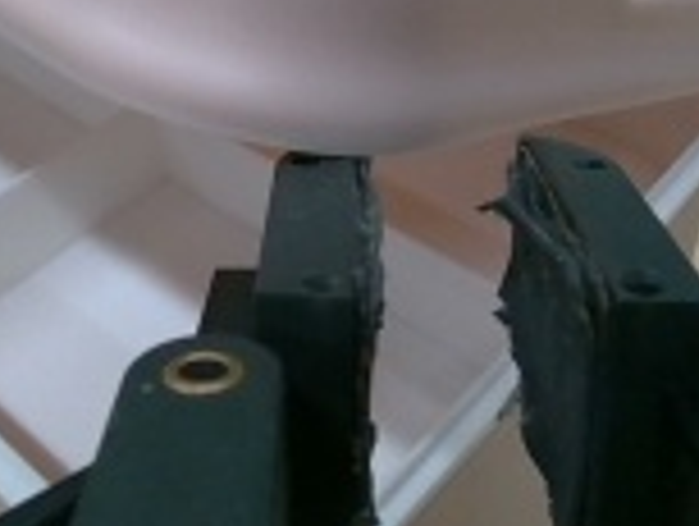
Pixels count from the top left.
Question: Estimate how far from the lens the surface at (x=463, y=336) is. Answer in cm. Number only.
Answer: 20.5

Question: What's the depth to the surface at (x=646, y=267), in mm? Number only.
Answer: 78

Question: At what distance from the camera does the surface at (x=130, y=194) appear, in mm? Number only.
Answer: 225

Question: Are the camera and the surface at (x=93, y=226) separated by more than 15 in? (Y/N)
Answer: N

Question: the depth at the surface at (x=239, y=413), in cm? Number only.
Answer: 6.7

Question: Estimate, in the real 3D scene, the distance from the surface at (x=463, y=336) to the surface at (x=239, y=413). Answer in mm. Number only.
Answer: 142

